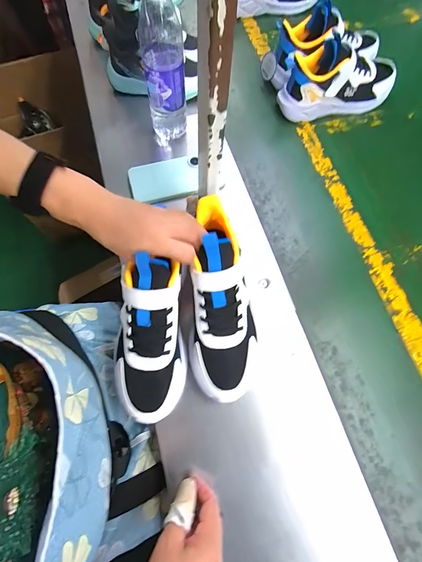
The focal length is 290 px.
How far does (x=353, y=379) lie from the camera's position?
42.3cm

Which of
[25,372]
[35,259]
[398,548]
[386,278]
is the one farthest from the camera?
[35,259]

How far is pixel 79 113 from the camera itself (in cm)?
102.2

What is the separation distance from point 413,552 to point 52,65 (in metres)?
1.34

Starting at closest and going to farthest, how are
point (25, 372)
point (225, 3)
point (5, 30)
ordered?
point (225, 3) < point (25, 372) < point (5, 30)

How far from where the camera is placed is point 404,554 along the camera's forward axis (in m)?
0.35

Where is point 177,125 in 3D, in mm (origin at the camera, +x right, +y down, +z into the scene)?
(-61, -283, 526)

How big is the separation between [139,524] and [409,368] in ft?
1.43

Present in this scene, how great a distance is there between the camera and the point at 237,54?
682 mm

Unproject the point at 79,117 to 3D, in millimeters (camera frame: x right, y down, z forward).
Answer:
(-468, -583, 1035)

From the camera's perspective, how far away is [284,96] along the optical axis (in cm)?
57.5

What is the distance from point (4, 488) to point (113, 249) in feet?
0.73

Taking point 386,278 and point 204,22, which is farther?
point 386,278

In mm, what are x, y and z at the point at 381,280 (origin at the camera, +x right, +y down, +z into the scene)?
(282, -1, 479)

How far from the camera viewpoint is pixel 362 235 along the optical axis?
506 mm

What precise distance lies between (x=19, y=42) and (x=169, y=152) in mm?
1114

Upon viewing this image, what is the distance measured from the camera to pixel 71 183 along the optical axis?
0.949 ft

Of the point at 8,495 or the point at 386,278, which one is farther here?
the point at 386,278

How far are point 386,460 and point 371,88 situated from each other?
65.4 centimetres

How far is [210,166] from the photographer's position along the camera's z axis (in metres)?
0.35

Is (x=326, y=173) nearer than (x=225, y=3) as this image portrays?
No

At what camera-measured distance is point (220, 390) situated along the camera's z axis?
1.169 ft

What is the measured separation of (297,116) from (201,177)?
0.34m
